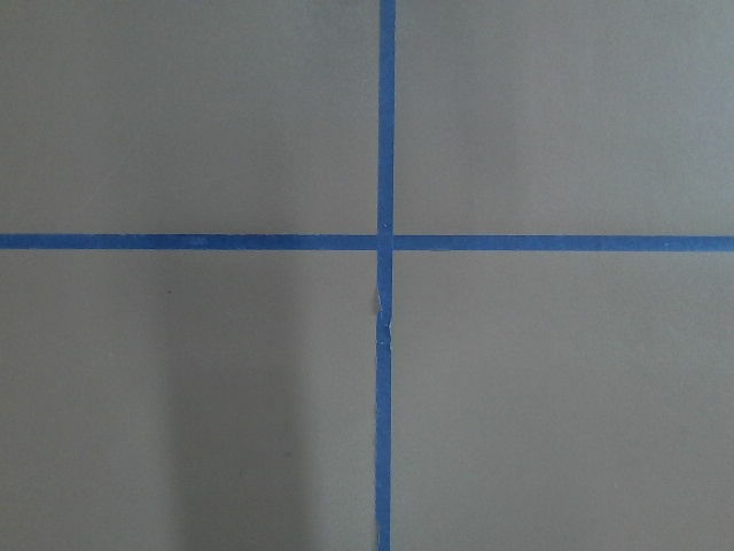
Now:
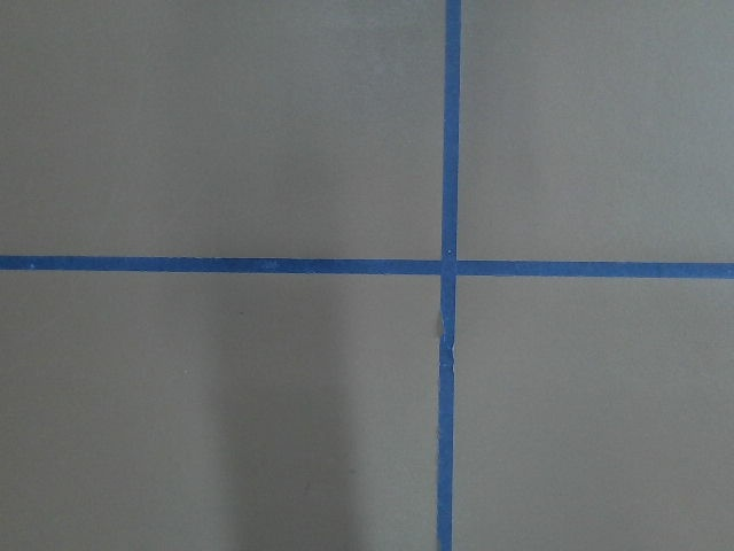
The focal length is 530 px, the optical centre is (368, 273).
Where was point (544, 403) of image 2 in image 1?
[482, 380]
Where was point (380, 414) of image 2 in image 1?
[316, 395]
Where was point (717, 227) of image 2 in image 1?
[654, 200]
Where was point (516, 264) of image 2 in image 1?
[454, 238]
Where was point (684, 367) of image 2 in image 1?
[622, 341]
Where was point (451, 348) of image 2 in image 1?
[388, 325]
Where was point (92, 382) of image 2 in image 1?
[11, 367]
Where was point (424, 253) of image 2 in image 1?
[360, 227]
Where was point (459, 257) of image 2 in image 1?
[395, 232]
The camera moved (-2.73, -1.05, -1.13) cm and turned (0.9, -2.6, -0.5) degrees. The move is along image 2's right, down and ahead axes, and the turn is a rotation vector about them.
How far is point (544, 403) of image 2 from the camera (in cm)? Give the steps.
In image 1: (482, 380)
Lens distortion: small
With the camera's turn undone = (482, 380) rotated by (-0.9, 2.6, 0.5) degrees = (507, 391)
Shift in x = 507 - 544 = -37 px
Pixels from centre = 507 - 368 = 139 px
Depth = (focal length * move right - pixels from centre * move ahead) / shift = (530 * (-2.73) - 139 * (-1.13)) / (-37) = (-1446.9 - (-157.07)) / (-37) = -1289.83 / (-37) = 34.9 cm
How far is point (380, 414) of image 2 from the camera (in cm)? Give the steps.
In image 1: (316, 395)
Lens distortion: small
With the camera's turn undone = (316, 395) rotated by (-0.9, 2.6, 0.5) degrees = (339, 403)
Shift in x = 339 - 380 = -41 px
Pixels from centre = 339 - 368 = -29 px
Depth = (focal length * move right - pixels from centre * move ahead) / shift = (530 * (-2.73) - (-29) * (-1.13)) / (-41) = (-1446.9 - 32.77) / (-41) = -1479.67 / (-41) = 36.1 cm
